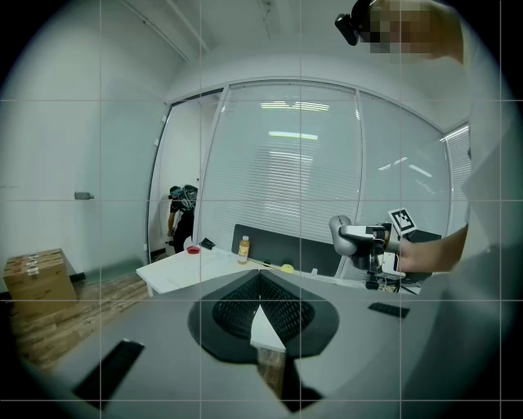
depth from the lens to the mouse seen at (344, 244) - 25.4 centimeters
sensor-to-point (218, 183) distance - 94.7 centimeters
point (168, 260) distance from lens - 62.6 centimeters
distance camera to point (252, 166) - 87.8 centimeters
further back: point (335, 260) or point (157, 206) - Point (157, 206)
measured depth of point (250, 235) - 86.7 centimeters
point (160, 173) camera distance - 148.5 centimeters
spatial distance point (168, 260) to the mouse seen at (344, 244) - 88.6 centimeters
